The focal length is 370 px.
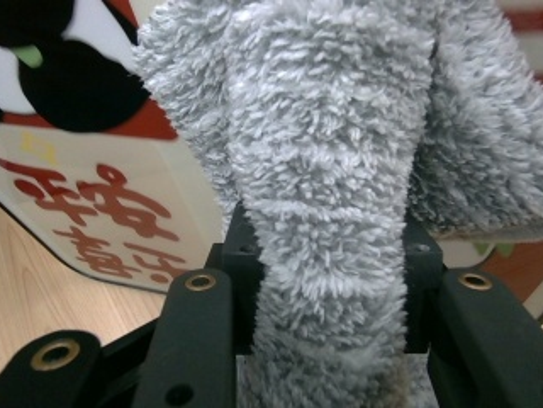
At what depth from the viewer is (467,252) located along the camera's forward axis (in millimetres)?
133

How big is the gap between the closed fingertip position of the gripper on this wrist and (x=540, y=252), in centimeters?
9.0

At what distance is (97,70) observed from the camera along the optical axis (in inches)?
4.91

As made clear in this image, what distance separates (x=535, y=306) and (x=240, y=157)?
0.520ft

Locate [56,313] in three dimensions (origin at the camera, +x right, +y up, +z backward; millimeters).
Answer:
(-166, -85, -290)

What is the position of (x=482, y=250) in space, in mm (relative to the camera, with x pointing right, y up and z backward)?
(80, -18, -135)

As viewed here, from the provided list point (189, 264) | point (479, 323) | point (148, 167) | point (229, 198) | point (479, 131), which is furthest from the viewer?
point (189, 264)

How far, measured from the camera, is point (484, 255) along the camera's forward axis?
0.442 feet

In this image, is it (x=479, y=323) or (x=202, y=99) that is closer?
(x=479, y=323)

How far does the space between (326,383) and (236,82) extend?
0.062 m

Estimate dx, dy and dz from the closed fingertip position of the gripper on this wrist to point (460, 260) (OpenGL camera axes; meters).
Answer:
(0.060, -0.016, -0.028)

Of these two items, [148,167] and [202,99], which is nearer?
[202,99]

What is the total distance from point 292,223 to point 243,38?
3.7cm

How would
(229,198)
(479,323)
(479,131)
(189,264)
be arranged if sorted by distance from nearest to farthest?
(479,323)
(479,131)
(229,198)
(189,264)

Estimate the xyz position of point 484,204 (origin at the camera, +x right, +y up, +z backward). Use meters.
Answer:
(0.053, 0.000, -0.089)

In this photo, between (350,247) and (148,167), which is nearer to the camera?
(350,247)

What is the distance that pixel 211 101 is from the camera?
87mm

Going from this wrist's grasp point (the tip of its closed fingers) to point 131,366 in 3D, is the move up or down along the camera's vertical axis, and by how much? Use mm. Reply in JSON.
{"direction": "down", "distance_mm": 23}

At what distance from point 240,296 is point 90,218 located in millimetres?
163

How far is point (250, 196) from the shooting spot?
0.255ft

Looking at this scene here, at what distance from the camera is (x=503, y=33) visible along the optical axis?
0.072 metres

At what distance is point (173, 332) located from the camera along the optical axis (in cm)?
6.1

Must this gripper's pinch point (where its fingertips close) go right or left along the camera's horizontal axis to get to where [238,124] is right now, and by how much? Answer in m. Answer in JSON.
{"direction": "left", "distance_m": 0.020}

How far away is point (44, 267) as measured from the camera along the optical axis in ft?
1.014

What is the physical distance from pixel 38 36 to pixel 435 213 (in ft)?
0.439

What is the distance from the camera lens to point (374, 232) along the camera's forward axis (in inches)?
2.79

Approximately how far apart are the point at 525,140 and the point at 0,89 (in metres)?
0.177
